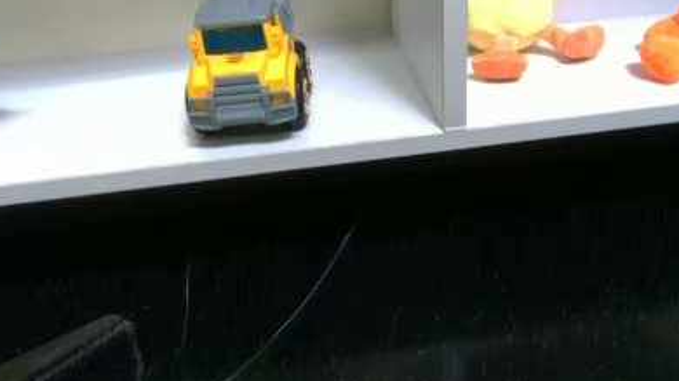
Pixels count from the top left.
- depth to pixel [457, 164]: 443 mm
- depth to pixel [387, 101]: 339 mm
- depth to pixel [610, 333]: 286 mm
